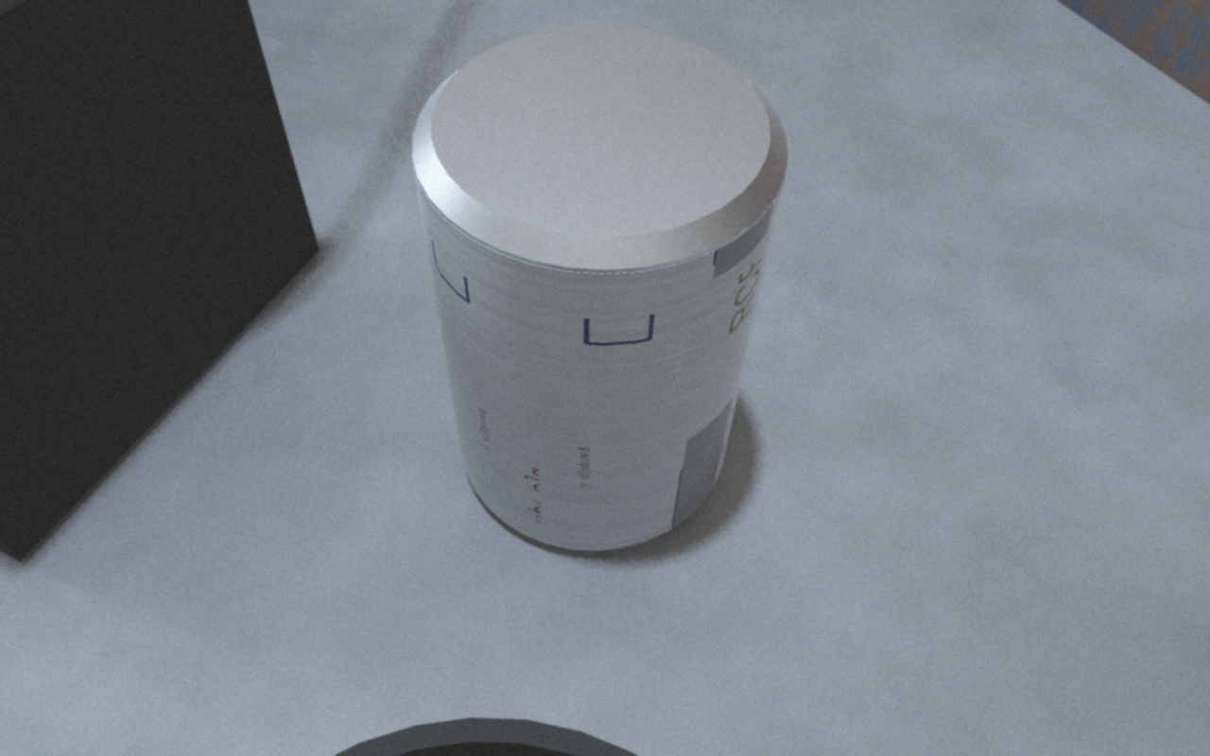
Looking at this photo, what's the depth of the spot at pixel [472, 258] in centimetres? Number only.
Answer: 17.8
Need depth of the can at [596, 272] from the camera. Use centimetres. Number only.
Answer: 16.9
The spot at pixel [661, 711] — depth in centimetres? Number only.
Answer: 22.7
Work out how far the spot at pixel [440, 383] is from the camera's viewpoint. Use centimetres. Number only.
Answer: 28.6
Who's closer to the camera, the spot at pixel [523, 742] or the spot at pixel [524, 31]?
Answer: spot at pixel [523, 742]
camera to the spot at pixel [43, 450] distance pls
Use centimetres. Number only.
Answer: 23.8
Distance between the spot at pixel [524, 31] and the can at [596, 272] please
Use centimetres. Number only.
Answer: 26.7
